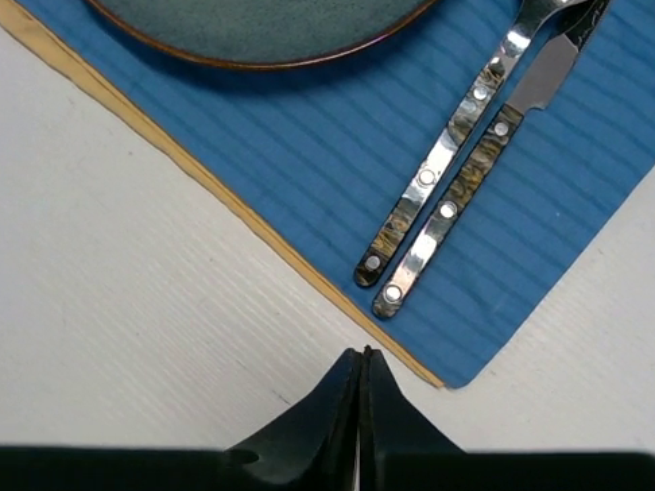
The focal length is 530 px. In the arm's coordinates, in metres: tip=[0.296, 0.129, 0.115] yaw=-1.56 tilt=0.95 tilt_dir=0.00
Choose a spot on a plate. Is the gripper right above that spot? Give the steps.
Plate: pixel (232, 19)
Spot straight below the gripper: (368, 351)
Gap right in the picture: about -0.063 m
Gap up in the picture: about 0.151 m
Picture right, in the arm's axes = (cos(yaw), sin(yaw)) = (cos(-1.56), sin(-1.56)) = (0.011, -1.000)
Picture up, in the arm's axes = (-sin(yaw), cos(yaw)) = (1.000, 0.011)
Move = gap right * picture right + gap up * picture up = -0.063 * (0.011, -1.000) + 0.151 * (1.000, 0.011) = (0.150, 0.065) m
Target = tip + move = (0.296, 0.129) + (0.150, 0.065) = (0.446, 0.194) m
Length of the move = sqrt(0.150^2 + 0.065^2) = 0.163 m
Lined up (within 0.02 m)? 0.163 >= 0.02, so no
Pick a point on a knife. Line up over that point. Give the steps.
Knife: pixel (553, 65)
Spot straight below the gripper: (368, 351)
Gap right in the picture: about 0.086 m
Gap up in the picture: about 0.136 m
Picture right, in the arm's axes = (cos(yaw), sin(yaw)) = (cos(-1.56), sin(-1.56)) = (0.011, -1.000)
Picture up, in the arm's axes = (-sin(yaw), cos(yaw)) = (1.000, 0.011)
Move = gap right * picture right + gap up * picture up = 0.086 * (0.011, -1.000) + 0.136 * (1.000, 0.011) = (0.137, -0.085) m
Target = tip + move = (0.296, 0.129) + (0.137, -0.085) = (0.433, 0.044) m
Length of the move = sqrt(0.137^2 + (-0.085)^2) = 0.161 m
Lined up before moving (within 0.02 m)? 0.161 >= 0.02, so no
